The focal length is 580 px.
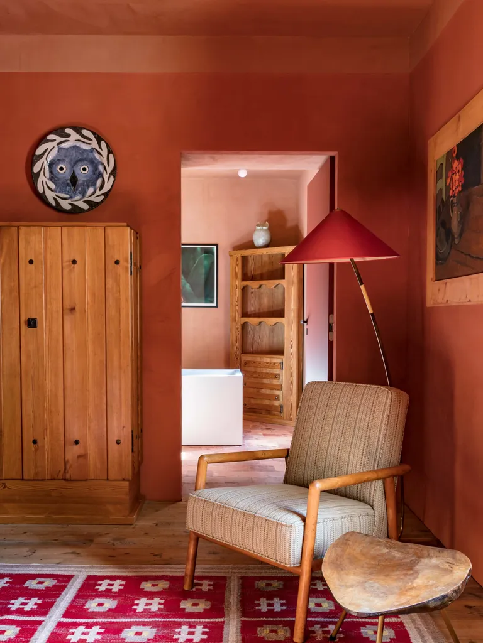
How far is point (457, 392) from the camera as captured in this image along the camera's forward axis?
2.72 meters

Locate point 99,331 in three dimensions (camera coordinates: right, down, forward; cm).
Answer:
(-78, 5, 320)

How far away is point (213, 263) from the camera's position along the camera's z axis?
669cm

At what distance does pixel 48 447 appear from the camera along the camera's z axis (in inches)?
126

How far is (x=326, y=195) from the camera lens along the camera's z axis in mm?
3949

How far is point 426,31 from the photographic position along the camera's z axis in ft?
10.5

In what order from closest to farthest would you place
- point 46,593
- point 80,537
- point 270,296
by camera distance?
point 46,593 → point 80,537 → point 270,296

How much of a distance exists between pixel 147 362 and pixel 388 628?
204 cm

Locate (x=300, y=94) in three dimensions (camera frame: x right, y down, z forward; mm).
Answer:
(358, -1383, 3555)

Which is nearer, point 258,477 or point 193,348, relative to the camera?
point 258,477

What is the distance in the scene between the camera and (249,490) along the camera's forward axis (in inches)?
94.8

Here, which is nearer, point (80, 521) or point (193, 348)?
point (80, 521)

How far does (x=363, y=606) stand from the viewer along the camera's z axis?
147 cm

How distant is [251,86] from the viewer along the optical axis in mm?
3555

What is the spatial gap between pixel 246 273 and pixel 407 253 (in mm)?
3141

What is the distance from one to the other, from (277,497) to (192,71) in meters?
2.58

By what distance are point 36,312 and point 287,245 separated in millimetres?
3661

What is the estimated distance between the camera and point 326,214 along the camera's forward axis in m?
4.04

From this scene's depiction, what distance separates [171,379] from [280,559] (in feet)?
5.63

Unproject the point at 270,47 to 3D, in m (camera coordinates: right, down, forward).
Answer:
(0.17, -1.66, 3.54)

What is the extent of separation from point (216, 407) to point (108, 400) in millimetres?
1967

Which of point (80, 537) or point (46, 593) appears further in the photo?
point (80, 537)

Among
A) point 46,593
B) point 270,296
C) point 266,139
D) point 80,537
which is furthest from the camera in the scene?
point 270,296
